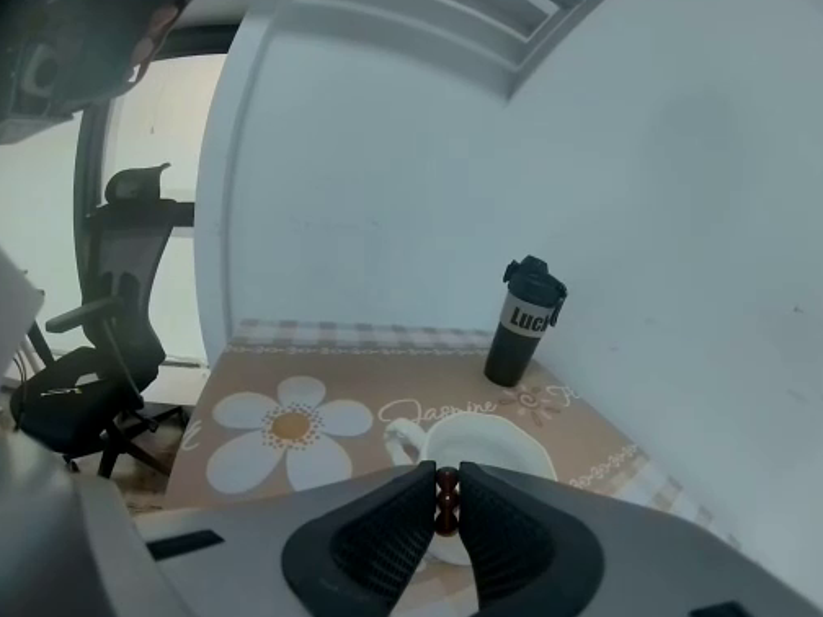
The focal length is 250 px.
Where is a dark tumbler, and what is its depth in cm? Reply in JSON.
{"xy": [526, 320], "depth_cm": 34.3}
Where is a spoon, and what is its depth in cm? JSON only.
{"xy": [446, 500], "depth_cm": 9.9}
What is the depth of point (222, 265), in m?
0.686
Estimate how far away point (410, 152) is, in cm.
75.0
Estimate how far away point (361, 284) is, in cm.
91.4
